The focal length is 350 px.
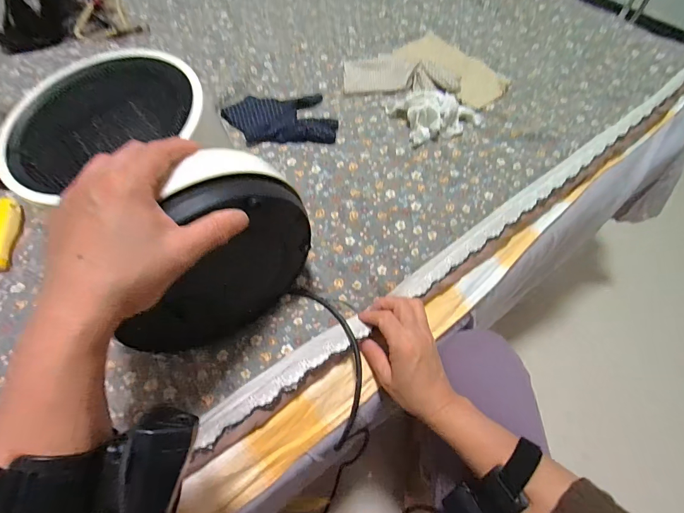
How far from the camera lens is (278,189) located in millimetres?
307

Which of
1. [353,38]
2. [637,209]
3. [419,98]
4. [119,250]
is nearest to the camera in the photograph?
[119,250]

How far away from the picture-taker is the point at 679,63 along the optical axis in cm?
56.0

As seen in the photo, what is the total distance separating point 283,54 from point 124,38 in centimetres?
27.6

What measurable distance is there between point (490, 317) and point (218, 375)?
1.766 ft

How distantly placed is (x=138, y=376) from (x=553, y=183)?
1.788ft

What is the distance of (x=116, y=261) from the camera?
0.20m

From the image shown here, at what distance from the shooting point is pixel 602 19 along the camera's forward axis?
0.64 m

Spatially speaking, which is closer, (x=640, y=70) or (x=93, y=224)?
(x=93, y=224)

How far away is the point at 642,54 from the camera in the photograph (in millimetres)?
579

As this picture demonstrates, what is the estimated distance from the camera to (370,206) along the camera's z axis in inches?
17.24

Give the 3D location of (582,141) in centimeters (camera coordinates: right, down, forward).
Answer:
(35.0, -16.8, 51.0)

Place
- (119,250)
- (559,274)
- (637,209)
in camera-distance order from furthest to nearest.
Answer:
(559,274) > (637,209) > (119,250)

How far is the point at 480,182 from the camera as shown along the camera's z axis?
0.46m

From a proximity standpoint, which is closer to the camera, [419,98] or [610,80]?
[419,98]

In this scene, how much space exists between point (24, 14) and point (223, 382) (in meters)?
0.78

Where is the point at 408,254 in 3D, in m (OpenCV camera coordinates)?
(0.081, -0.003, 0.427)

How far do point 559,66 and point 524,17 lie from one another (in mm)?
147

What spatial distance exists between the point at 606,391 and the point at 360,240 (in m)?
1.40

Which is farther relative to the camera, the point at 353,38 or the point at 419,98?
the point at 353,38

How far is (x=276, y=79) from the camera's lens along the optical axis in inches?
22.41

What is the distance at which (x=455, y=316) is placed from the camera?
17.64 inches

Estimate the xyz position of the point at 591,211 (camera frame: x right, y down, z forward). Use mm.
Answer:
(396, -71, 556)
